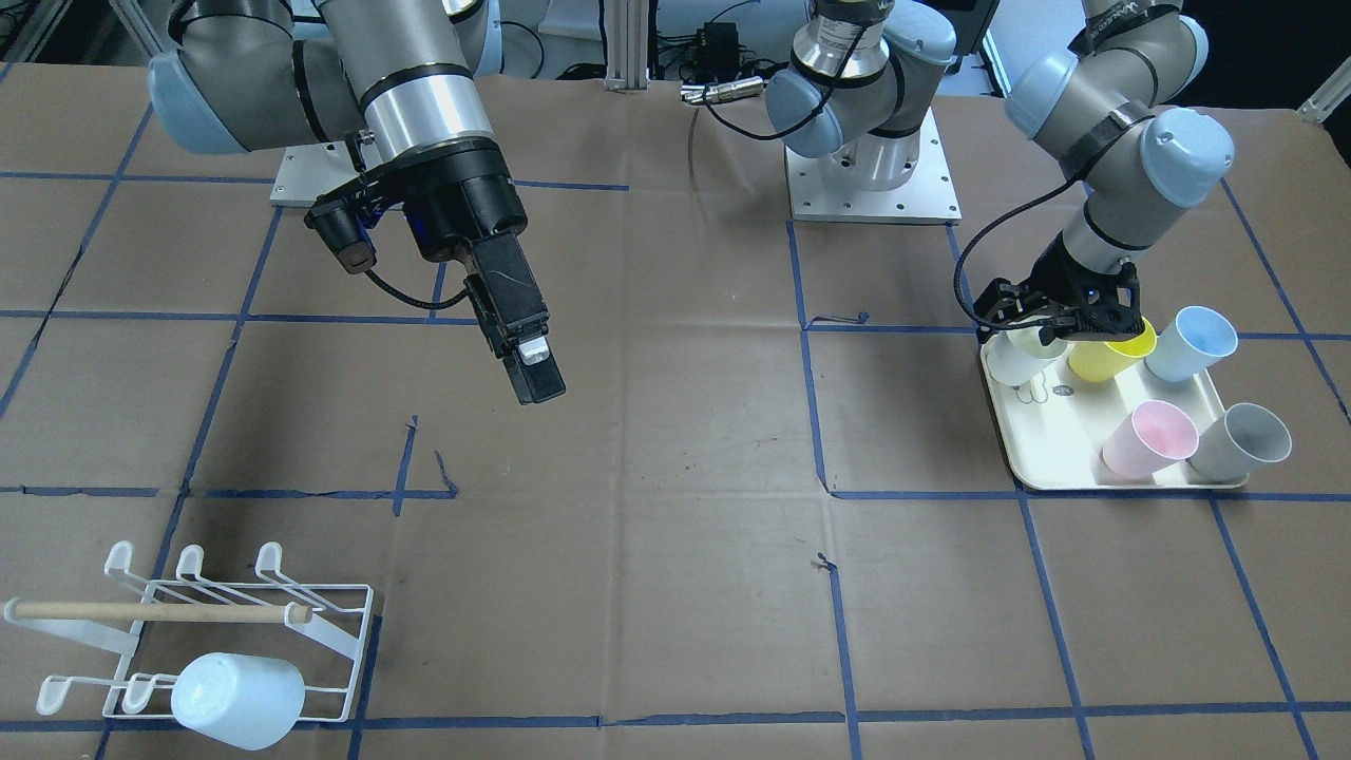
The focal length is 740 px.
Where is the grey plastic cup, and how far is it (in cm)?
(1245, 435), 88.1 cm
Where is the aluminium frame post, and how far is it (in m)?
(626, 21), 1.090 m
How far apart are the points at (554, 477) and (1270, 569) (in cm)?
83.5
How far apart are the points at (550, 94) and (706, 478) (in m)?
0.704
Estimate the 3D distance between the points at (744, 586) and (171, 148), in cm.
104.1
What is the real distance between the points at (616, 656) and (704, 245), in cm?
56.4
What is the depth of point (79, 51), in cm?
236.8
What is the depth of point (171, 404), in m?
0.884
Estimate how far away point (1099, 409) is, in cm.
94.2
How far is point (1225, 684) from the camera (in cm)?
78.1
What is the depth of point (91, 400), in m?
0.882
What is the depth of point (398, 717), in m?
0.725
